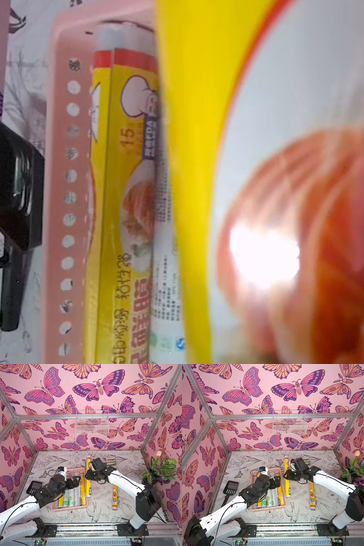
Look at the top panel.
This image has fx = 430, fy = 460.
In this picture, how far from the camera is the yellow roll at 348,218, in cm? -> 5.1
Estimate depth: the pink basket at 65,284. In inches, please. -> 13.8
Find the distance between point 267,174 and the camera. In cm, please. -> 5.4
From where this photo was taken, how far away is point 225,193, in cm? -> 5.7
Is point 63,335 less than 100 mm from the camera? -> No
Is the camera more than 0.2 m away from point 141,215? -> Yes
